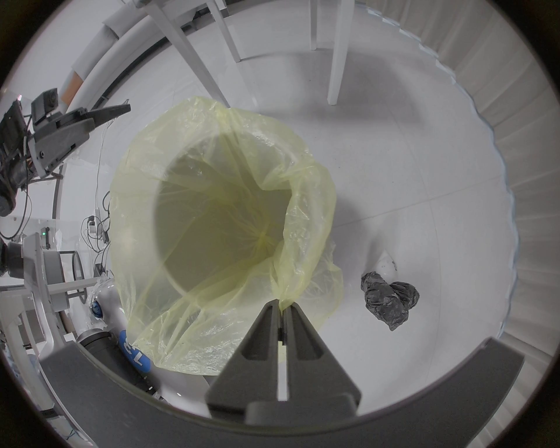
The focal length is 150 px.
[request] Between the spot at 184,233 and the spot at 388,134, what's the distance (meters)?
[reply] 0.570
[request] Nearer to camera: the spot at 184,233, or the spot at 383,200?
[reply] spot at 184,233
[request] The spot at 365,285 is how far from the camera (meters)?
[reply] 0.320
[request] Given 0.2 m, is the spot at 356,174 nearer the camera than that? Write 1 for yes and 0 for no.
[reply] 0
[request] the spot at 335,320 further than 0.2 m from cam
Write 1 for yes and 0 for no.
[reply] 1
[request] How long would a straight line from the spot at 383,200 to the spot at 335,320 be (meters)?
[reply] 0.352
